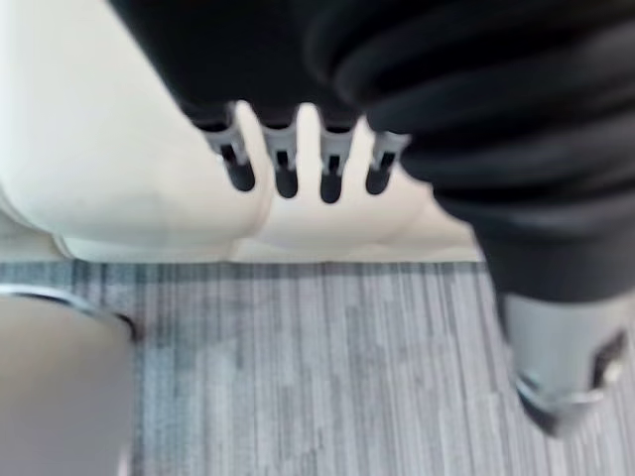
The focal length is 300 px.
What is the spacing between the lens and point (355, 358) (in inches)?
27.61

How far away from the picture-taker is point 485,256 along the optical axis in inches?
3.53

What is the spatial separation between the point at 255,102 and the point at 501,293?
0.326 feet

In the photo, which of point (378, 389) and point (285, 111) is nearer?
point (285, 111)

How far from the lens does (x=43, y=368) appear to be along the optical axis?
23.9 cm

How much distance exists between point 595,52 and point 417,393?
83.7 centimetres

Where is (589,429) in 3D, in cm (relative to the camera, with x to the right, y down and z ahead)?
(86.4, 59.8, 97.7)

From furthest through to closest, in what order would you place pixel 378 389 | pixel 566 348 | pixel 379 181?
1. pixel 378 389
2. pixel 379 181
3. pixel 566 348

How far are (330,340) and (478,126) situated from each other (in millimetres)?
668

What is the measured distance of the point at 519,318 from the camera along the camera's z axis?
111mm

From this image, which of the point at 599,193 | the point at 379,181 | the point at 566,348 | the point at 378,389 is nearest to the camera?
the point at 599,193

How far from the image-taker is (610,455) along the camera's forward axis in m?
0.992

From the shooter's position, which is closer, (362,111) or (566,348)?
(362,111)

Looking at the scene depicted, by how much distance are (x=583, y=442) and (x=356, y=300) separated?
3.042ft

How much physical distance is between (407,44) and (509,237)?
5.1cm

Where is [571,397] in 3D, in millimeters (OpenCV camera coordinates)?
(104, 64, 127)

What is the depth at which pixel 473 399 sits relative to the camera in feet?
2.710

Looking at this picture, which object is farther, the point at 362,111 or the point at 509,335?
the point at 509,335

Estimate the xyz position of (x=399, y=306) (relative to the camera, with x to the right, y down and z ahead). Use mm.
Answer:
(192, 155, 781)

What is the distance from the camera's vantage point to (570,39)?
0.146 feet

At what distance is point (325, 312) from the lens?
689 mm

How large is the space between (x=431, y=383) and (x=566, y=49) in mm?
861

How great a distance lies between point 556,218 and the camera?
67mm
